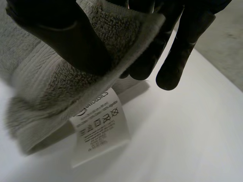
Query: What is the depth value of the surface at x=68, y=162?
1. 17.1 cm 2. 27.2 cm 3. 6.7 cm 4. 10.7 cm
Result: 1
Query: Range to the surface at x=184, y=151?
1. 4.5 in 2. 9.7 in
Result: 2
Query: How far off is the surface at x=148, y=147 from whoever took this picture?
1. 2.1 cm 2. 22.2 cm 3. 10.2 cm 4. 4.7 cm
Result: 2
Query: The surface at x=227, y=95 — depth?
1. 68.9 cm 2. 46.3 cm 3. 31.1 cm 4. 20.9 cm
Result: 2
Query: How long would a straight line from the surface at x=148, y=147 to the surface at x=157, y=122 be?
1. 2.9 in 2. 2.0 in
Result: 2
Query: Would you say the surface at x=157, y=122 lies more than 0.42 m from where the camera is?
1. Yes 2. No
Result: 2
